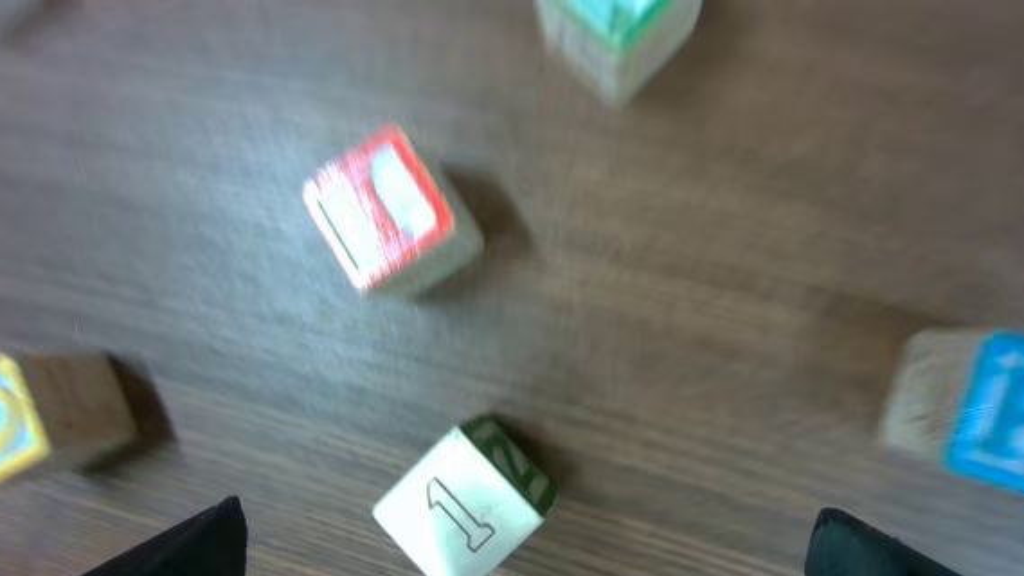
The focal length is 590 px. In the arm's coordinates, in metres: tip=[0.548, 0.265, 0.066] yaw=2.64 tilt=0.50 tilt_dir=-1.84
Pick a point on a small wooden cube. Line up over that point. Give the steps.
Small wooden cube: pixel (42, 407)
Going straight down, the gripper lands at: (558, 462)
Error right in the picture ≈ -0.137 m
Error up in the picture ≈ 0.015 m
Picture right, in the arm's axes = (cos(yaw), sin(yaw)) = (cos(2.64), sin(2.64)) = (-0.877, 0.481)
Picture up, in the arm's axes = (-sin(yaw), cos(yaw)) = (-0.481, -0.877)
Move = error right × picture right + error up × picture up = -0.137 × (-0.877, 0.481) + 0.015 × (-0.481, -0.877) = (0.113, -0.079) m
New position = tip + move = (0.548, 0.265) + (0.113, -0.079) = (0.661, 0.186) m
Length of the move = √(0.113² + (-0.079)²) = 0.138 m
Lined up before moving (within 0.02 m)? 0.138 ≥ 0.02, so no
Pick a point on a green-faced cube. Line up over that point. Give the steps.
Green-faced cube: pixel (463, 510)
Going straight down, the gripper lands at: (558, 462)
Error right in the picture ≈ -0.019 m
Error up in the picture ≈ -0.006 m
Picture right, in the arm's axes = (cos(yaw), sin(yaw)) = (cos(2.64), sin(2.64)) = (-0.877, 0.481)
Picture up, in the arm's axes = (-sin(yaw), cos(yaw)) = (-0.481, -0.877)
Move = error right × picture right + error up × picture up = -0.019 × (-0.877, 0.481) + (-0.006) × (-0.481, -0.877) = (0.020, -0.004) m
New position = tip + move = (0.548, 0.265) + (0.020, -0.004) = (0.568, 0.261) m
Length of the move = √(0.020² + (-0.004)²) = 0.02040 m
Lined up before moving (within 0.02 m)? 0.02040 ≥ 0.02, so no
